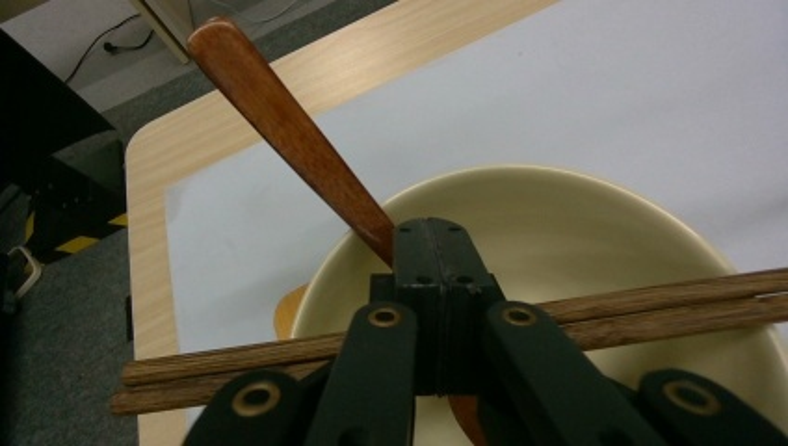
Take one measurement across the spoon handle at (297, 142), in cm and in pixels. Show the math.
Actual size ≈ 1.3 cm
Endpoints: (282, 156), (316, 127)
Apparent size = √((316 - 282)² + (156 - 127)²) = 45 px
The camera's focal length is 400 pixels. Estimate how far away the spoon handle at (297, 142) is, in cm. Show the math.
Distance from the camera = focal length · actual size / apparent size = 400 · 1.3 / 45 = 11.6 cm
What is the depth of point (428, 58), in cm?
27.3
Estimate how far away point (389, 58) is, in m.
0.282
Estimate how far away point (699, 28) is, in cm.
21.3
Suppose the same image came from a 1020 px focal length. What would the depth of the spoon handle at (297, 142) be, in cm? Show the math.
Distance from the camera = focal length · actual size / apparent size = 1020 · 1.3 / 45 = 29.5 cm
